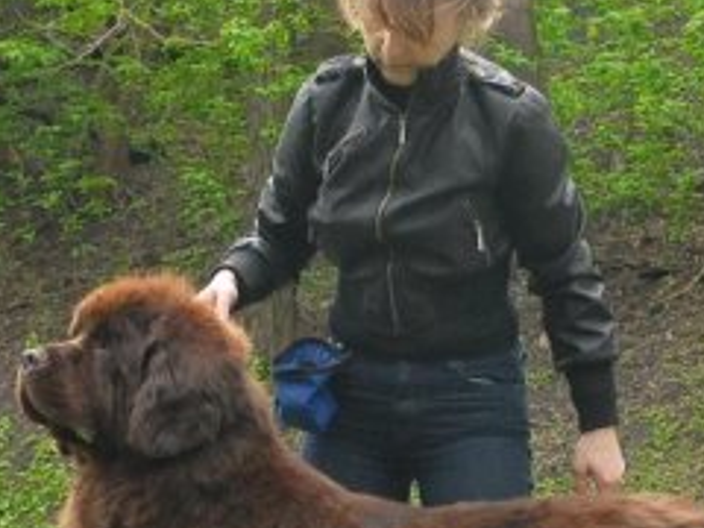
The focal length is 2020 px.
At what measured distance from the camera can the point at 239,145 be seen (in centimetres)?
1958

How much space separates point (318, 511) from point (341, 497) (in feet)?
0.30

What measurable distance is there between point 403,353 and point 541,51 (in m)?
13.4

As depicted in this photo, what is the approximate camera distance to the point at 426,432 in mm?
5244

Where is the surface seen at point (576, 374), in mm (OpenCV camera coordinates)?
(586, 287, 5289)

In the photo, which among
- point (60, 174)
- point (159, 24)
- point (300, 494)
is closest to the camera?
point (300, 494)

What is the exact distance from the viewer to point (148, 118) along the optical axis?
838 inches

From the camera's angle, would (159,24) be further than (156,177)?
No

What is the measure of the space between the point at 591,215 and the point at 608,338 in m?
14.8

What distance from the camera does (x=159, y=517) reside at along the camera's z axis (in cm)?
491

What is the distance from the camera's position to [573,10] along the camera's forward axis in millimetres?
19960

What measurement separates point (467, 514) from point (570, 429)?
11.7 m

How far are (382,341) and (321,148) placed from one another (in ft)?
1.75

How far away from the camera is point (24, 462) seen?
1775 cm

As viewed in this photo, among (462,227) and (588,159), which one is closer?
(462,227)

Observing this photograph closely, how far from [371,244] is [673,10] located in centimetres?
1439

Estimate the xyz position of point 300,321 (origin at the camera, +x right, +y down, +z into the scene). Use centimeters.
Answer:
(-42, 47, 1663)

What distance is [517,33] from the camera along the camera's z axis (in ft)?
57.3

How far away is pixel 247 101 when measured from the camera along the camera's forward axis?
57.5ft

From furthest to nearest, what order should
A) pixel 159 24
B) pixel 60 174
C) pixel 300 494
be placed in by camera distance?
pixel 60 174 > pixel 159 24 > pixel 300 494

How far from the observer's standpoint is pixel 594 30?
18.7 m

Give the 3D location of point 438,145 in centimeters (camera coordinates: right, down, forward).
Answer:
(22, -30, 514)

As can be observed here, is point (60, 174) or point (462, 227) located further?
point (60, 174)
